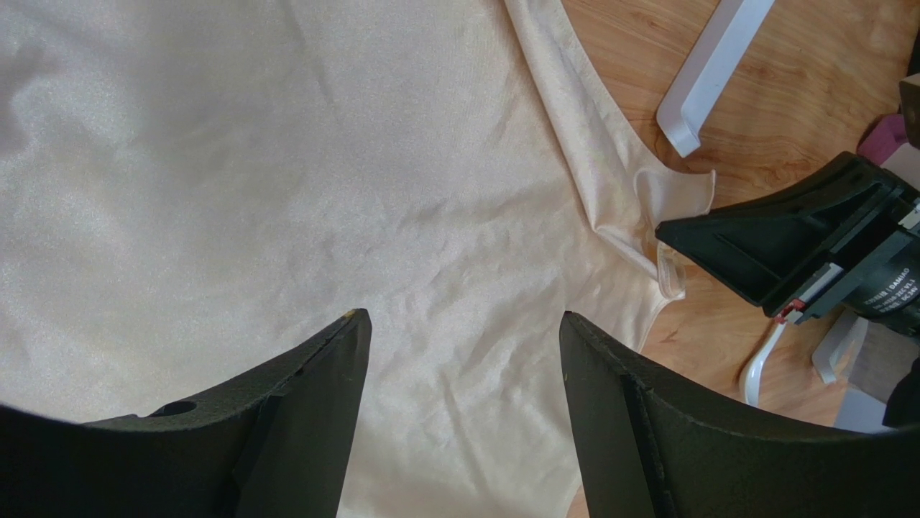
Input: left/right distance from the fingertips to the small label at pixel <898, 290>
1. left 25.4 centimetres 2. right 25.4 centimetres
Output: 2.
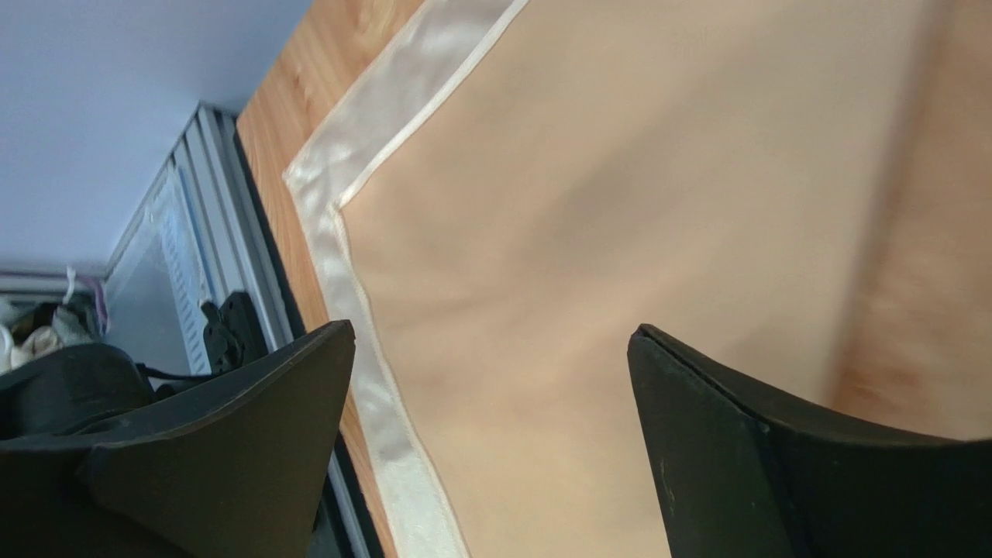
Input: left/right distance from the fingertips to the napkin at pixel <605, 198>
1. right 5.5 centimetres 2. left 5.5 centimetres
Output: 1.
